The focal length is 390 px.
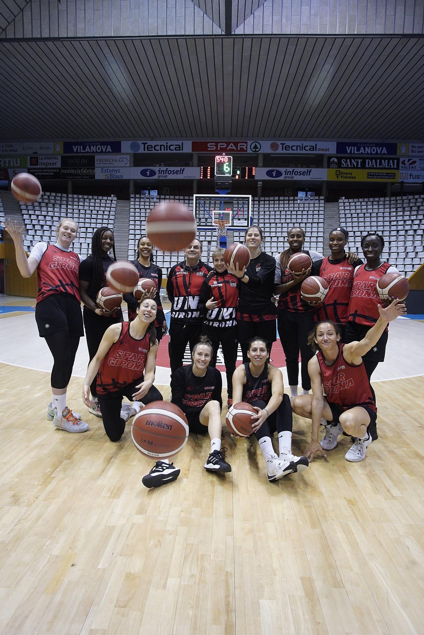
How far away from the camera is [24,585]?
162 centimetres

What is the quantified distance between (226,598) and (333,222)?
1683 cm

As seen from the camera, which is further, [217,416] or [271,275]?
[271,275]

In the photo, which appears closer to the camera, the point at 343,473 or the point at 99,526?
the point at 99,526

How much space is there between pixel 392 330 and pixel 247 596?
322 inches

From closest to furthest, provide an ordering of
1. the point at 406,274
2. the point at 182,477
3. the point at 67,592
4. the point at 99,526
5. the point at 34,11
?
the point at 67,592 < the point at 99,526 < the point at 182,477 < the point at 34,11 < the point at 406,274

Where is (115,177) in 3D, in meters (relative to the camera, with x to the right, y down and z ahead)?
(-4.15, -6.03, 17.00)

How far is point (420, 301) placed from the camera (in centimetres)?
1221

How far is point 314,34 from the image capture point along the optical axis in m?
9.63

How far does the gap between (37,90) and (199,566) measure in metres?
14.6

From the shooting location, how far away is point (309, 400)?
2.98 meters

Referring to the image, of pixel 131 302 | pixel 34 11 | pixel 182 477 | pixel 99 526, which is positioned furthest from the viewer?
pixel 34 11

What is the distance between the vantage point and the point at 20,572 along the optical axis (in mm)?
1694

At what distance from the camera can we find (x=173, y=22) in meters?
9.77

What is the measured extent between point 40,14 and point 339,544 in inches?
499

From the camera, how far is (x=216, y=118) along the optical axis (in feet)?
47.3

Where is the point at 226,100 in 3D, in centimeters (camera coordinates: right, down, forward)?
(48, -715, 1296)

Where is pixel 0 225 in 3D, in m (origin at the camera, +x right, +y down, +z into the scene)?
(-8.00, -3.47, 14.90)

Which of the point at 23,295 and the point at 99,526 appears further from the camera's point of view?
the point at 23,295

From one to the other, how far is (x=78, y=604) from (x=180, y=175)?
1684 centimetres

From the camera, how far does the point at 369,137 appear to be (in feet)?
52.0

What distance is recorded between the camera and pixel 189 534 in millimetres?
2000

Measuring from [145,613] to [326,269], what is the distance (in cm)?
265
